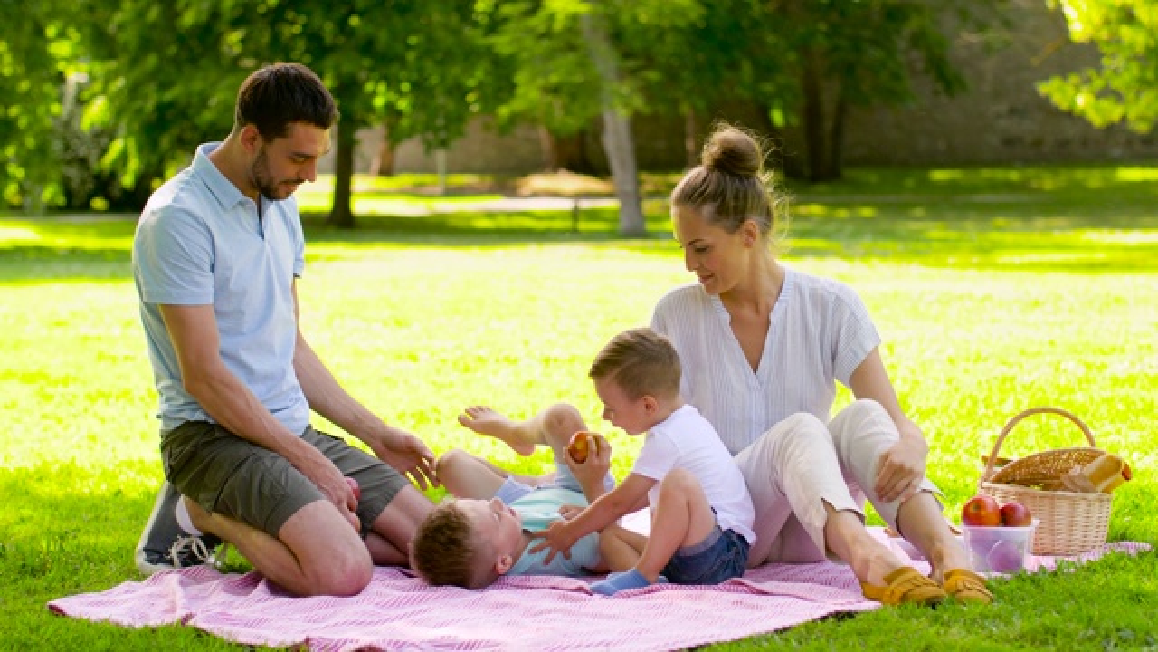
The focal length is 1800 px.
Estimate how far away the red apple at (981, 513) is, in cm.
528.9
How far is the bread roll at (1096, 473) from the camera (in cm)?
550.8
